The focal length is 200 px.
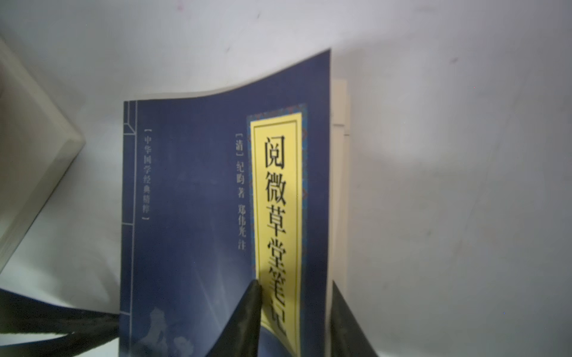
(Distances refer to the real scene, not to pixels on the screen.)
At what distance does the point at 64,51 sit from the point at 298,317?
0.200m

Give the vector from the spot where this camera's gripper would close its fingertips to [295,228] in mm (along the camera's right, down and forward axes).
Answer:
(3, -32, -16)

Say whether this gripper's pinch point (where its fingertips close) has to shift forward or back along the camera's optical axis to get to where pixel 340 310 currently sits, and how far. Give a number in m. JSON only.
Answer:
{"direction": "back", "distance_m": 0.022}

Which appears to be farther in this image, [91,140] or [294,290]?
[91,140]

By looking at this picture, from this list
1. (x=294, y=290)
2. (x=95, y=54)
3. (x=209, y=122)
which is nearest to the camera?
(x=294, y=290)

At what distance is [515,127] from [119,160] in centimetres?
20.0

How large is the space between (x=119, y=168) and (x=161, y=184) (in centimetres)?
3.5

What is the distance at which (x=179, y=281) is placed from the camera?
110mm

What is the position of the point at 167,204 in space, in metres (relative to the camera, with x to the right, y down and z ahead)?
(-0.065, 0.014, 0.110)

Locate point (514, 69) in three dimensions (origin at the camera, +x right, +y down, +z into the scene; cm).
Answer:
(9.6, -4.2, 8.4)

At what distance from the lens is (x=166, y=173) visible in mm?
109

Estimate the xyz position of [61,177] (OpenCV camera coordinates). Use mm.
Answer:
(-146, 0, 130)

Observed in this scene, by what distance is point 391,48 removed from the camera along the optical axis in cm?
9.2

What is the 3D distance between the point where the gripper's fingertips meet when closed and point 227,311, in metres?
0.035

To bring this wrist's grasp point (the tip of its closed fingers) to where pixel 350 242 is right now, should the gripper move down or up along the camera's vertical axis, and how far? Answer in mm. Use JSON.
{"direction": "up", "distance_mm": 21}

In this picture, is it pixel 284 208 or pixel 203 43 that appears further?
pixel 203 43

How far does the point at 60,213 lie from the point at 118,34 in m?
0.112

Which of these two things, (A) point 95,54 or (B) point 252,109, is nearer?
(B) point 252,109

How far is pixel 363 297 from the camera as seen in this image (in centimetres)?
9.7

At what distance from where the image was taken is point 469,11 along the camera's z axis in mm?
86

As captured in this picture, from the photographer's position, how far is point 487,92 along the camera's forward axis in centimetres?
8.5

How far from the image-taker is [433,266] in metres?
0.091

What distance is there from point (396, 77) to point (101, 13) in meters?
0.174

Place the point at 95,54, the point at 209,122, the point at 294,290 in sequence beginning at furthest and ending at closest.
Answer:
the point at 95,54 > the point at 209,122 > the point at 294,290

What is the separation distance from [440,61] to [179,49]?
13.1cm

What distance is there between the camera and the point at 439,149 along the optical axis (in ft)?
0.292

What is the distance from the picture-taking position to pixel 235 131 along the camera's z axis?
0.097m
